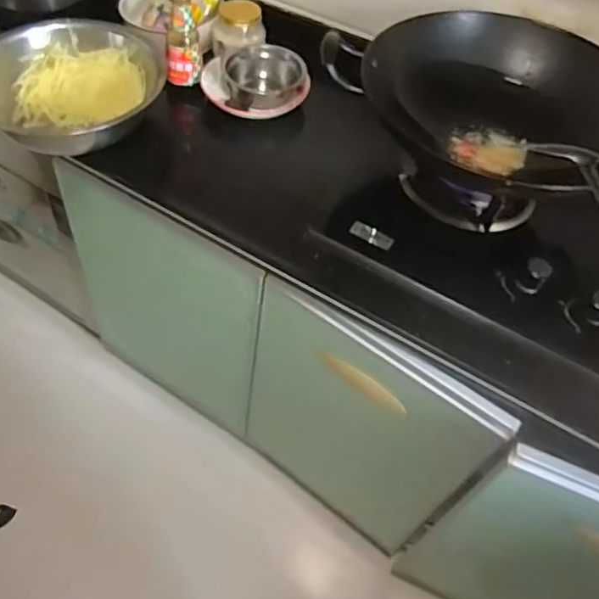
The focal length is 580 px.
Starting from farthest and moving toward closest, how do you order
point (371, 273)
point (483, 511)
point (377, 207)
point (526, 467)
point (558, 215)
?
point (483, 511) > point (377, 207) > point (558, 215) > point (371, 273) > point (526, 467)

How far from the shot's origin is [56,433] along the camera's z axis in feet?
4.83

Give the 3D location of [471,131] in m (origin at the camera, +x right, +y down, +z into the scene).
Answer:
(0.276, -0.277, 0.979)

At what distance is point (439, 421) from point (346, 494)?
289 mm

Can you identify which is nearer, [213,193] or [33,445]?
[213,193]

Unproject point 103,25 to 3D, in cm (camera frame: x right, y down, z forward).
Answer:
(-37.1, -51.9, 105.3)

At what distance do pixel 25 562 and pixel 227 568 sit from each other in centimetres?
46.0

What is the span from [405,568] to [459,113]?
3.356 ft

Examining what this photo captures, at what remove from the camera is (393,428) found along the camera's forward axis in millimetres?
1321

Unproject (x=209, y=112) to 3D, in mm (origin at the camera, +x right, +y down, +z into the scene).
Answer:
(-178, -366, 1114)

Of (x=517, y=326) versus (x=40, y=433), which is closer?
(x=517, y=326)

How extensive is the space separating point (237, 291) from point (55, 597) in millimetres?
764

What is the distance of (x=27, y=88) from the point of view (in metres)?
1.01

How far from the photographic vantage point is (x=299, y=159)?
1.17 meters

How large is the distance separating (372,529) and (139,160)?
966mm

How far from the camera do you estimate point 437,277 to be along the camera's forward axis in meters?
1.20

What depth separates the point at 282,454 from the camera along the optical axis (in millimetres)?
1385

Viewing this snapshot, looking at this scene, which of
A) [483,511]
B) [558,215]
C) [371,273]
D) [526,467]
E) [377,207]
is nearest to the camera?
[526,467]

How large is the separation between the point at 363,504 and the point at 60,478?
2.439 feet

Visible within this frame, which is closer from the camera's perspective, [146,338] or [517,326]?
[517,326]

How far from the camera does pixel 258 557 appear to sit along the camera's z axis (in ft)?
4.34

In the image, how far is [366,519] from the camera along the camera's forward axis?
1374 mm

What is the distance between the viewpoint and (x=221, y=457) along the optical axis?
1.37m
